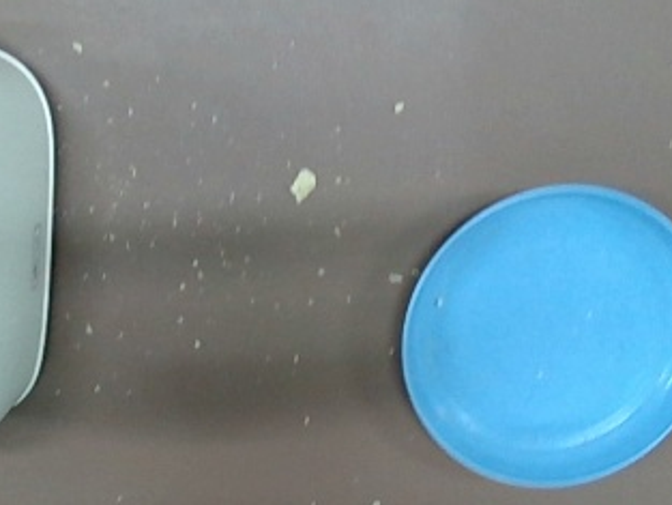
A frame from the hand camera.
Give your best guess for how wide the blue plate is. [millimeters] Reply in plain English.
My estimate is 200 millimeters.
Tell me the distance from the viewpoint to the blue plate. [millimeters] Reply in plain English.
538 millimeters, roughly.
